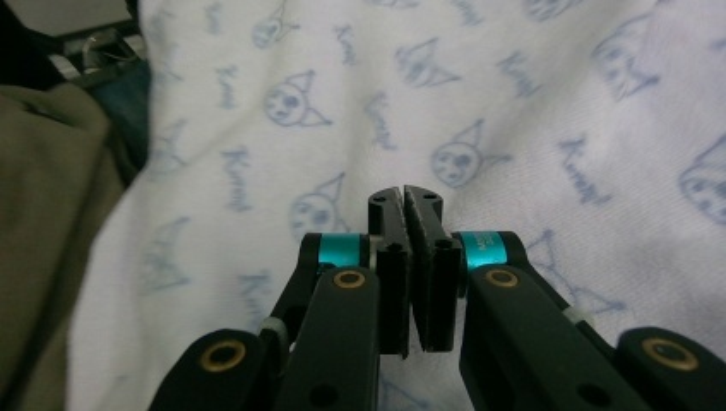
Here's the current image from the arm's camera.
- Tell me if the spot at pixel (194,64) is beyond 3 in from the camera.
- Yes
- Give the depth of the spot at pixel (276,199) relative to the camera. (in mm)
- Somewhere near 137 mm.
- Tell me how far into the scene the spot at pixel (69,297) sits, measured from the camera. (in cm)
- Somewhere near 19.7 cm.
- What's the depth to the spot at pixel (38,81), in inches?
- Its depth is about 14.2 in.
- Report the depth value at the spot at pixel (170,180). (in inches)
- About 5.6 in.
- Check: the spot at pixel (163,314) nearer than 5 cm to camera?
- No
